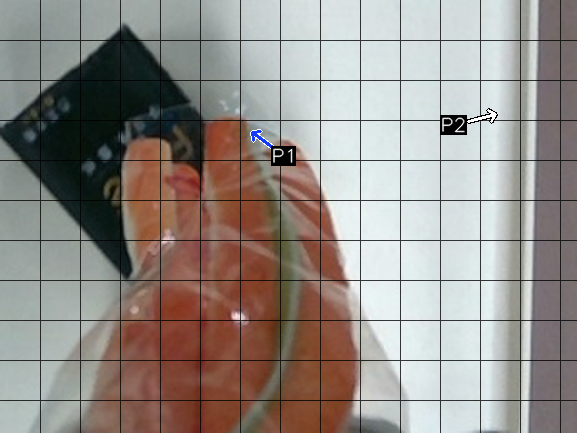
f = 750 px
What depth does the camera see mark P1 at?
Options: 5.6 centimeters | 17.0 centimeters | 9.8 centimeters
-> 17.0 centimeters
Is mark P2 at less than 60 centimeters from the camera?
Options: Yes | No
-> Yes
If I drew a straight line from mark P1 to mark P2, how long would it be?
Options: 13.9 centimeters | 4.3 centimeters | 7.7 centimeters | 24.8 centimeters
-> 13.9 centimeters
